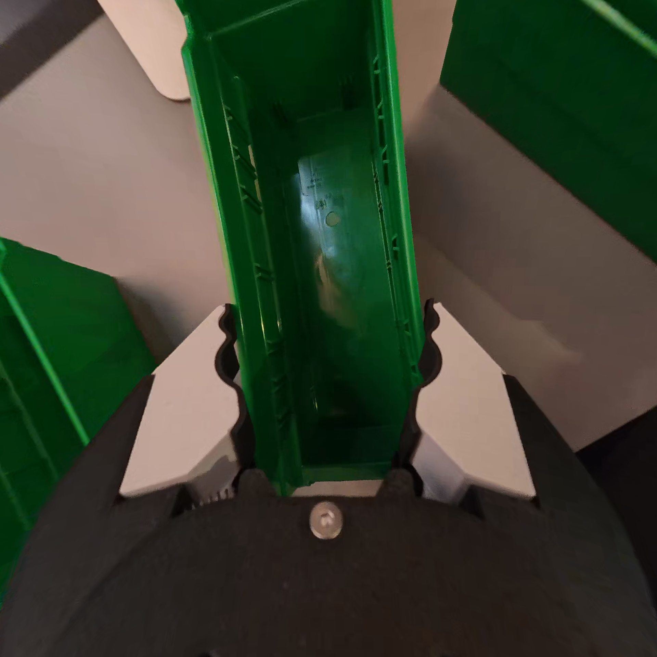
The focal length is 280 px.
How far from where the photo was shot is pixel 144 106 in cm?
26.2

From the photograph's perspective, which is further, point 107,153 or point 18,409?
point 107,153

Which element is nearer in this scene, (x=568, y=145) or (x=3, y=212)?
(x=568, y=145)

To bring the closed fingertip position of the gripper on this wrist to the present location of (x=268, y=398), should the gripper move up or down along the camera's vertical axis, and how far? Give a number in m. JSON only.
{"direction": "down", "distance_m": 0.056}

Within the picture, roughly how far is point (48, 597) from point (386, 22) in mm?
207

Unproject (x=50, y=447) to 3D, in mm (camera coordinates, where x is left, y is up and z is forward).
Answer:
(227, -97, 225)

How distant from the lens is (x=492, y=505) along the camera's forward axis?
5.5 cm

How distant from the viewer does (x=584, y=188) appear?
0.218 m

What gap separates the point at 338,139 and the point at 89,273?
236 millimetres

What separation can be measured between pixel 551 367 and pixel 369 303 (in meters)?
0.170

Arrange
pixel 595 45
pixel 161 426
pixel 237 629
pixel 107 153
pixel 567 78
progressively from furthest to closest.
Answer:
1. pixel 107 153
2. pixel 567 78
3. pixel 595 45
4. pixel 161 426
5. pixel 237 629

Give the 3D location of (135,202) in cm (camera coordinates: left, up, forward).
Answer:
(18.5, 12.1, 26.5)

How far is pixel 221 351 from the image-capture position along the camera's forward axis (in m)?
0.096

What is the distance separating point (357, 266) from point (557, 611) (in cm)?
18.8

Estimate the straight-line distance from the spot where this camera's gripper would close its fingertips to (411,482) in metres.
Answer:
0.107

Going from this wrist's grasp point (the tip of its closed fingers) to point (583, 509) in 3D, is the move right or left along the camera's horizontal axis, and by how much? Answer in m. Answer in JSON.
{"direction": "right", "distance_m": 0.050}

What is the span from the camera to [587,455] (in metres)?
0.240

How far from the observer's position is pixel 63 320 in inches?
7.35

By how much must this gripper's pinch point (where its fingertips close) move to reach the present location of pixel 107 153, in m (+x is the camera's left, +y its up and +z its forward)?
(0.214, 0.154, 0.115)

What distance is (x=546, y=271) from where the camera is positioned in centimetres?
23.4

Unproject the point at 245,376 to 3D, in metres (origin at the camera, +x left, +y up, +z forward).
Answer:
(0.043, -0.025, 0.142)

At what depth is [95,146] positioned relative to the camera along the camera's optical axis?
10.52 inches

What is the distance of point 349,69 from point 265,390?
0.215 meters

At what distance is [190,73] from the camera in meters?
0.137

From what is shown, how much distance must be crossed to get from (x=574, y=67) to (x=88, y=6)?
0.419 meters

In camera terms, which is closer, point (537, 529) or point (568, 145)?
point (537, 529)

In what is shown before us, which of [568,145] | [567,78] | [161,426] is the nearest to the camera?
[161,426]
